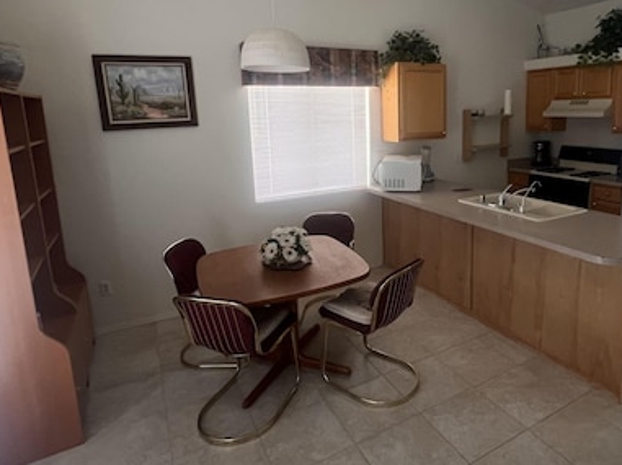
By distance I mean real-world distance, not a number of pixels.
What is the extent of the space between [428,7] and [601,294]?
10.1 feet

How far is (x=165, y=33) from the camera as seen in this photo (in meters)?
3.15

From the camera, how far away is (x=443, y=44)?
12.9 ft

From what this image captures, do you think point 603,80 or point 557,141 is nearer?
point 603,80

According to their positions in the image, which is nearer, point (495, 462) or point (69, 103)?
point (495, 462)

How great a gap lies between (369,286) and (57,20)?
2.71m

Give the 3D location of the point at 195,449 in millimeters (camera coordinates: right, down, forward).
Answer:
(-521, 1033, 2333)

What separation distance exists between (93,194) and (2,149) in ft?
4.13

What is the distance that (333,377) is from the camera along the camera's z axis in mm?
2710

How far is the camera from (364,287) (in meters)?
2.89

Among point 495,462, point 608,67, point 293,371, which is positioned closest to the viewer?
point 495,462

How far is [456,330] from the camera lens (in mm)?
3070

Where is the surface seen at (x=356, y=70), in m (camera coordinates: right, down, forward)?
(0.43, -1.47, 3.64)

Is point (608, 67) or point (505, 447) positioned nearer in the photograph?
point (505, 447)

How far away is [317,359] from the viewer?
2.85m

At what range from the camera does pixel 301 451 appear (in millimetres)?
2212

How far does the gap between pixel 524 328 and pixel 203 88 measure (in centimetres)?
293

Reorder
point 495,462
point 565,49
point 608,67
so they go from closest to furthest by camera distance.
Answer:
point 495,462
point 608,67
point 565,49

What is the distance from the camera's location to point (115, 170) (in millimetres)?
3297

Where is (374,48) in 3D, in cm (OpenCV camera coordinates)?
(61, -172, 370)

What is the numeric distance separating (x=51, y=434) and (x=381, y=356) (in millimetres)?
1755

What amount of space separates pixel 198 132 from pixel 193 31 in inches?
29.7

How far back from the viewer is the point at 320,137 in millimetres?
3826
